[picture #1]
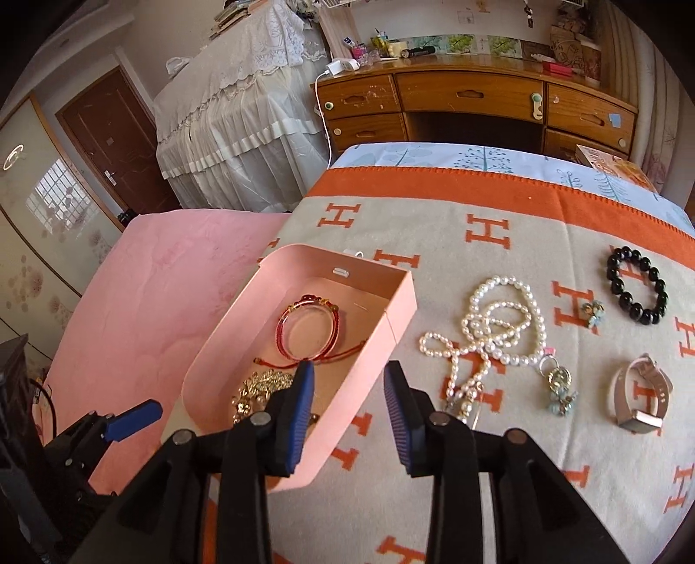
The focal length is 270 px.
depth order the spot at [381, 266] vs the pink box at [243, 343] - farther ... pink box at [243, 343]
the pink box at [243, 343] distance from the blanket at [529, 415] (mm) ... 244
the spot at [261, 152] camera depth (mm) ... 1077
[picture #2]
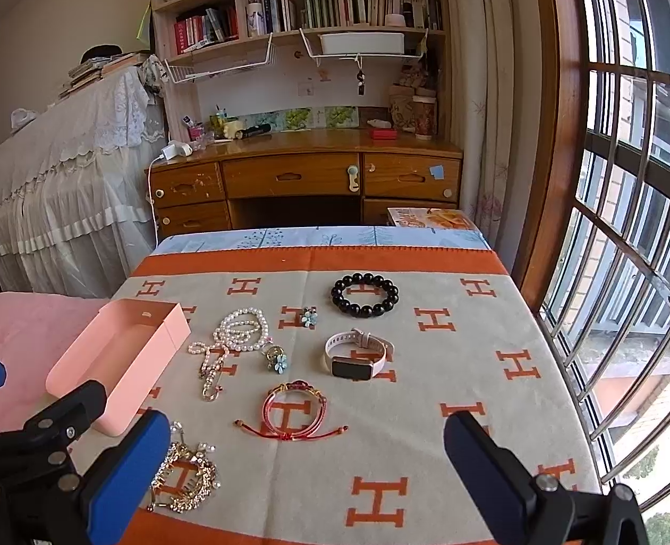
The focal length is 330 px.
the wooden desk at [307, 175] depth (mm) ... 1081
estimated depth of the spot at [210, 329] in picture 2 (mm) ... 393
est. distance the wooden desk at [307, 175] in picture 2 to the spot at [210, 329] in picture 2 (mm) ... 802
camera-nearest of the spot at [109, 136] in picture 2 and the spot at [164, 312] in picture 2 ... spot at [164, 312] in picture 2
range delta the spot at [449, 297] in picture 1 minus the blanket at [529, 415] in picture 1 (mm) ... 71
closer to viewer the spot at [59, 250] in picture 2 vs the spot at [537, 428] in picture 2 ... spot at [537, 428] in picture 2
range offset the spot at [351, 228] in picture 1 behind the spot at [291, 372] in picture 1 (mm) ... 81
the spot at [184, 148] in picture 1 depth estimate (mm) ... 1229
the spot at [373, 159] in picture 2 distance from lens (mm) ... 1023
